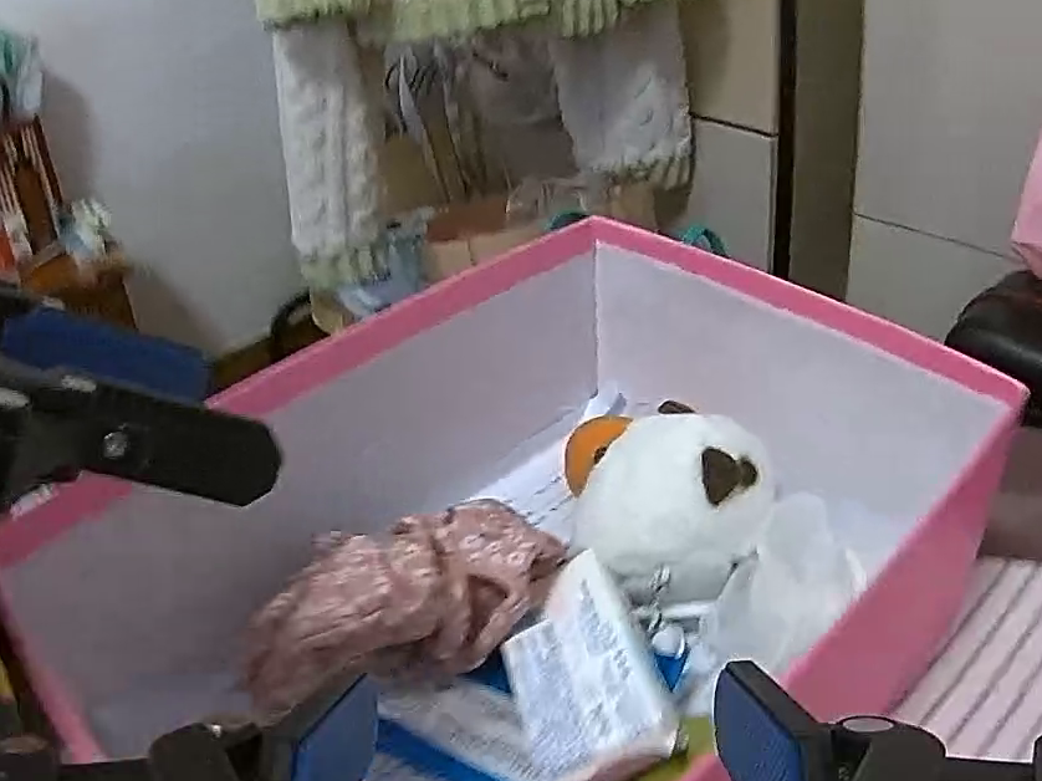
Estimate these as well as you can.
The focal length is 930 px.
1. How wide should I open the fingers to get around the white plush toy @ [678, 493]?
2.9 inches
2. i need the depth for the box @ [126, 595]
11.6 inches
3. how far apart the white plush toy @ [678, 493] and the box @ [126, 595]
7.6 inches
